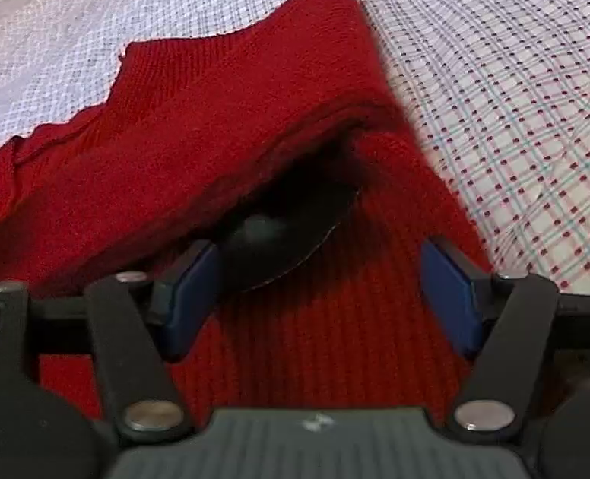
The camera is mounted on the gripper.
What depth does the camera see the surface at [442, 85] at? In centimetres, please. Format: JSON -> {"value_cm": 20.5}
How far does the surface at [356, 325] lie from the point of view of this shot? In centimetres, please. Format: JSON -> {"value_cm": 14.3}
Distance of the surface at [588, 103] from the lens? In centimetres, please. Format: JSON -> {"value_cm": 15.4}
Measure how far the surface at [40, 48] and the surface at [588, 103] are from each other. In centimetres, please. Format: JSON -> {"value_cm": 64.2}
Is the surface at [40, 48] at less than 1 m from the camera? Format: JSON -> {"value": true}
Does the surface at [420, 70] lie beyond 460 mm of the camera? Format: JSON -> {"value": false}
